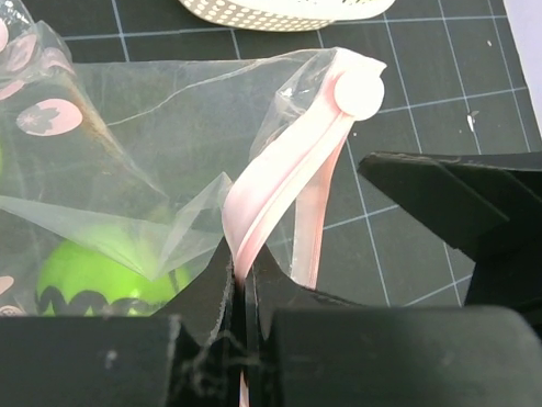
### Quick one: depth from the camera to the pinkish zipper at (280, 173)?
It's about 0.118 m away.

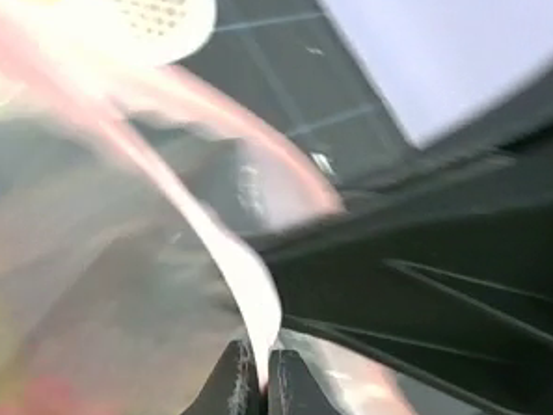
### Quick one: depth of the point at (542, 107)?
It's about 0.153 m away.

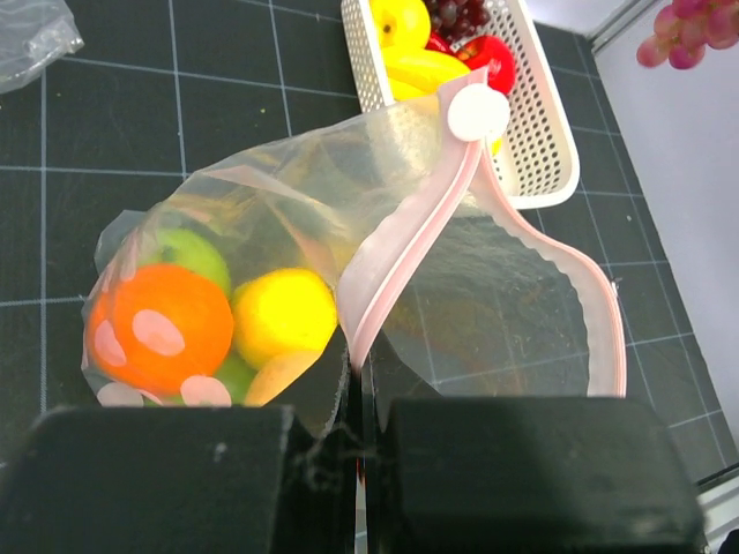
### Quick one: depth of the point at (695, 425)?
It's about 0.588 m away.

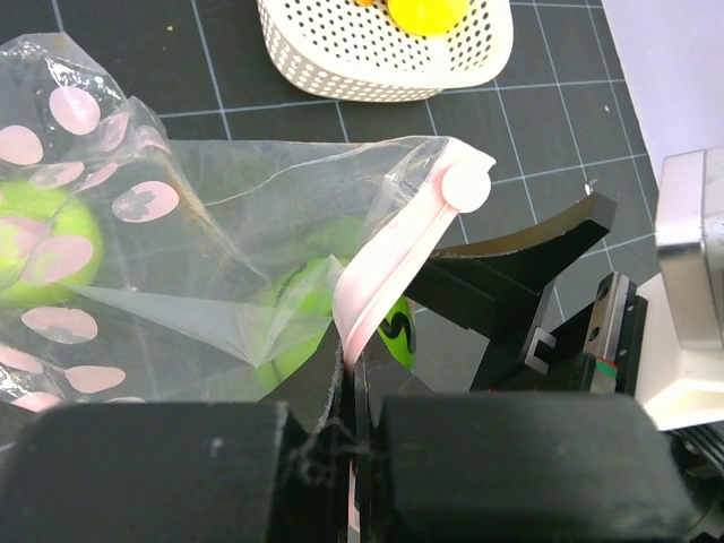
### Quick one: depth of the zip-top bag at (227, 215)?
It's about 0.369 m away.

